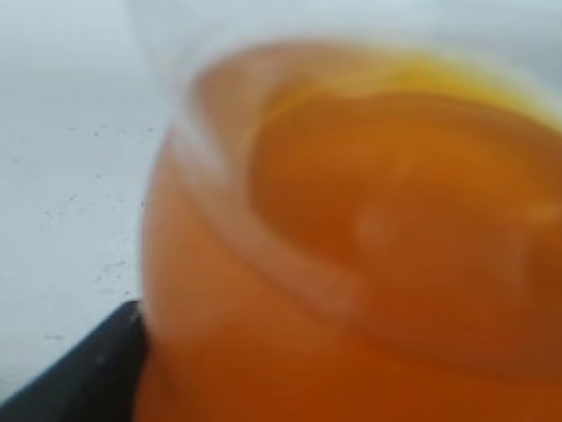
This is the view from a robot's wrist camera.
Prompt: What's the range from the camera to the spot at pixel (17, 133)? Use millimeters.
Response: Approximately 204 millimeters

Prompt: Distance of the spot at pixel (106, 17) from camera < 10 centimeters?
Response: No

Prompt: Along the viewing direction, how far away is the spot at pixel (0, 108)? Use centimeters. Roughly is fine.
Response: Approximately 21 centimeters

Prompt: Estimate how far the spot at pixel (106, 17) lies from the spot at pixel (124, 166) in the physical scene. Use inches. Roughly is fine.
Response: Approximately 4 inches

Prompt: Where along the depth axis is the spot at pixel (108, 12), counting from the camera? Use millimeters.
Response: Approximately 268 millimeters

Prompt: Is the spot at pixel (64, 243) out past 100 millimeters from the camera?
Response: Yes

